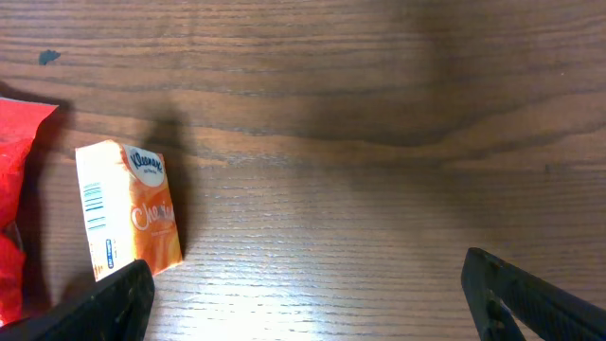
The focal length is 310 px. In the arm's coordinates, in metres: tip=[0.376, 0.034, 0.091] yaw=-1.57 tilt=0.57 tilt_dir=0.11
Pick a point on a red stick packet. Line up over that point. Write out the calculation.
Red stick packet: at (22, 114)
Going straight down, the gripper lands at: (311, 245)
Offset right in the picture ~ -0.184 m
Offset up in the picture ~ 0.082 m
Picture right, in the arm's axes = (cos(yaw), sin(yaw)) = (cos(-1.57), sin(-1.57)) = (0.001, -1.000)
Picture up, in the arm's axes = (-sin(yaw), cos(yaw)) = (1.000, 0.001)
Move = offset right * picture right + offset up * picture up = -0.184 * (0.001, -1.000) + 0.082 * (1.000, 0.001) = (0.082, 0.184) m
Target = tip + move = (0.376, 0.034) + (0.082, 0.184) = (0.458, 0.218) m
Length of the move = sqrt(0.082**2 + 0.184**2) = 0.201 m
Lined up already (within 0.02 m)? 0.201 >= 0.02, so no
